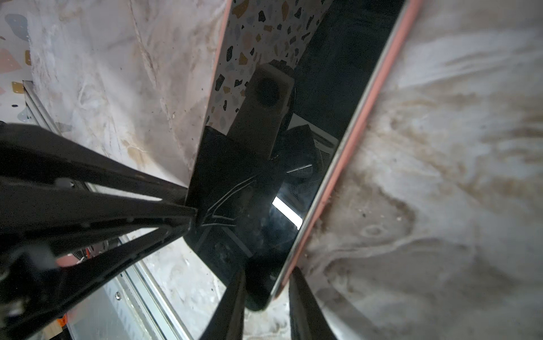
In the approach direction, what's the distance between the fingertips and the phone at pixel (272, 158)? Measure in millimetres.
roughly 17 millimeters

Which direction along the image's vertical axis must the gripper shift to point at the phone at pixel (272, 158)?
up

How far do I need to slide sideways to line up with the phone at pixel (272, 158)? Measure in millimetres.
right 3 millimeters

